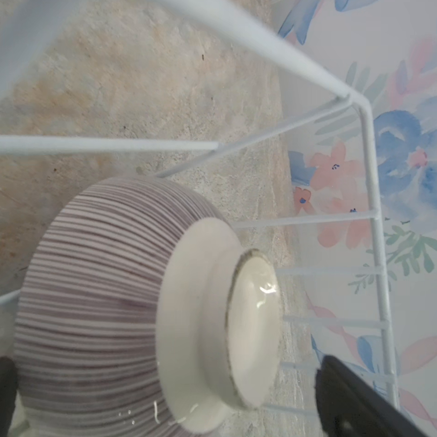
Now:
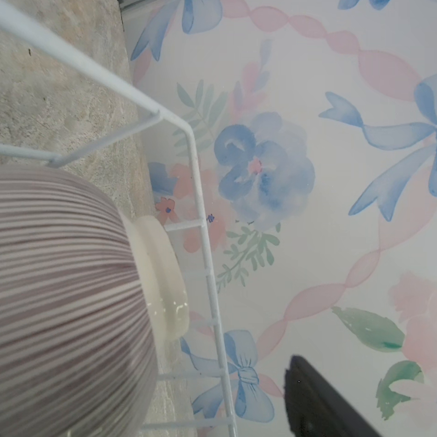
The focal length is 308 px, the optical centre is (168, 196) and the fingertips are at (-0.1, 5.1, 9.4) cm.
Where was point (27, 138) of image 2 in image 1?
[200, 135]
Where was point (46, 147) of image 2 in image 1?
[212, 141]
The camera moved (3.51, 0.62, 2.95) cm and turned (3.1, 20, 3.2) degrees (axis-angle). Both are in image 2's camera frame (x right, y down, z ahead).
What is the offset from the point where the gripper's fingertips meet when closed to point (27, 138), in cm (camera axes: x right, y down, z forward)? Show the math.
In image 1: (200, 135)
Lens distortion: small
Without the rotation = (200, 135) rotated by (-3.1, -20, -3.2) degrees = (88, 152)
Disparity in x = 88 − 27 = 61 px
Pixels from centre = 88 − 168 = -80 px
Depth = (focal length × move right − pixels from centre × move ahead) ÷ disparity = (308 × 3.51 − (-80) × 2.95) ÷ 61 = (1081.08 − (-236)) ÷ 61 = 1317.08 ÷ 61 = 21.6 cm
Right of the camera ≈ -9.9 cm
Down from the camera ≈ -3.8 cm
Offset = (right, down, depth) − fingertips = (-9.9, -3.8, 21.6) − (-0.1, 5.1, 9.4) = (-9.8, -8.9, 12.2) cm
Is that point where the fingertips would close? no
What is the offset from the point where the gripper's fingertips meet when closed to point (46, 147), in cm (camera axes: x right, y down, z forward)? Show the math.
In image 1: (212, 141)
Lens distortion: small
Without the rotation = (212, 141) rotated by (-3.1, -20, -3.2) degrees = (101, 158)
Disparity in x = 101 − 46 = 55 px
Pixels from centre = 101 − 168 = -67 px
Depth = (focal length × move right − pixels from centre × move ahead) ÷ disparity = (308 × 3.51 − (-67) × 2.95) ÷ 55 = (1081.08 − (-197.65)) ÷ 55 = 1278.73 ÷ 55 = 23.2 cm
Right of the camera ≈ -9.2 cm
Down from the camera ≈ -3.5 cm
Offset = (right, down, depth) − fingertips = (-9.2, -3.5, 23.2) − (-0.1, 5.1, 9.4) = (-9.1, -8.6, 13.8) cm
Is that point where the fingertips would close? no
